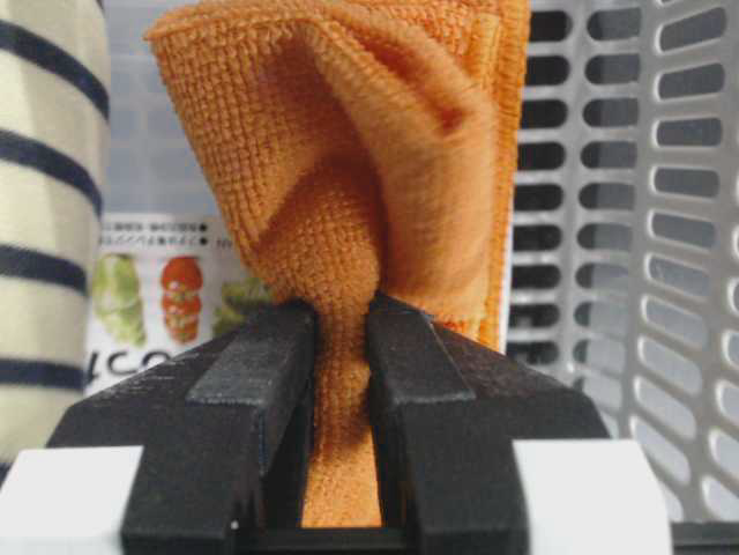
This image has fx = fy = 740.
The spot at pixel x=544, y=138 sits 0.227 m from the camera.
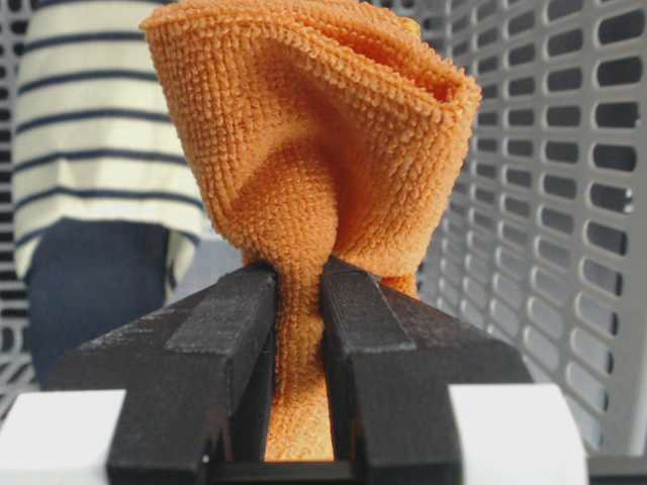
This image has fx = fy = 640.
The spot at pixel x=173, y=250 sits 0.397 m from the camera.
